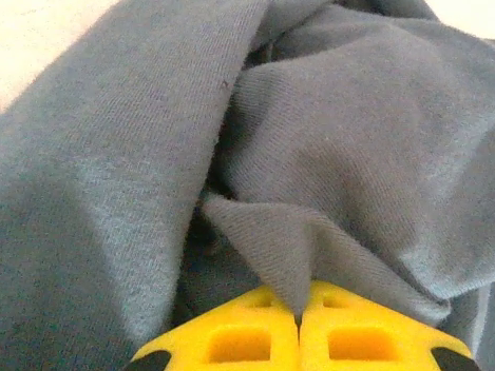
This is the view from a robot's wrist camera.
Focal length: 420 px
**Sideways, where's the spot at pixel column 386, row 137 compared to the fingertips?**
Right by 1.9 cm.

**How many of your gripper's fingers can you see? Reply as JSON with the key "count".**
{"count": 2}

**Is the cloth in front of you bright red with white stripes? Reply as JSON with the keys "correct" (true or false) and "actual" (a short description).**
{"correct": false, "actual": "plain grey cloth with no stripes"}

**What depth would a depth sensor at the camera report for the spot at pixel column 386, row 137?**
9.0 cm.

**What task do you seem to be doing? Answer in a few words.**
Grasping a piece of fabric

